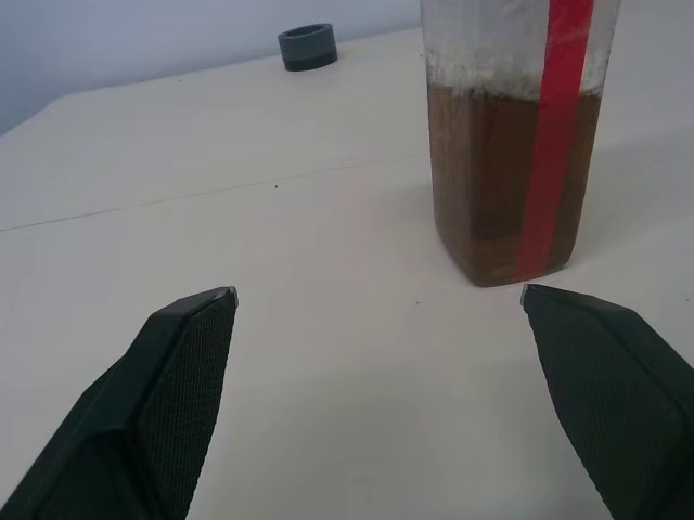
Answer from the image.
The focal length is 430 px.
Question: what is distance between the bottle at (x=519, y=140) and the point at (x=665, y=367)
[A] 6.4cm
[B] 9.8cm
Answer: [B] 9.8cm

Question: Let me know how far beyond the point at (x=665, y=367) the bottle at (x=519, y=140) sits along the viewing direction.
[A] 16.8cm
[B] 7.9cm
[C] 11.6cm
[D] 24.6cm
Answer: [B] 7.9cm

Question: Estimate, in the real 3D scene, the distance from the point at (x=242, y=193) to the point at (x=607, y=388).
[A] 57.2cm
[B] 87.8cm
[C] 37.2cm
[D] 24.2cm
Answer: [D] 24.2cm

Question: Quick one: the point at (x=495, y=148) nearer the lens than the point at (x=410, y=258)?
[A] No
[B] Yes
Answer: [B] Yes

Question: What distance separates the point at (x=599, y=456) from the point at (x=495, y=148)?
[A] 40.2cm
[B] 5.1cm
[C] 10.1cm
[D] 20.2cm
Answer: [C] 10.1cm

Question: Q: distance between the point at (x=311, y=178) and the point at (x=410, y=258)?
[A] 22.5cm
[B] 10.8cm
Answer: [B] 10.8cm

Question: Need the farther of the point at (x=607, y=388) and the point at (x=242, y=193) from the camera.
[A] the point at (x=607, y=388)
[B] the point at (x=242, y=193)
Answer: [B] the point at (x=242, y=193)

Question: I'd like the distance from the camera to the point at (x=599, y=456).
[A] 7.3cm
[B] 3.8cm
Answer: [A] 7.3cm

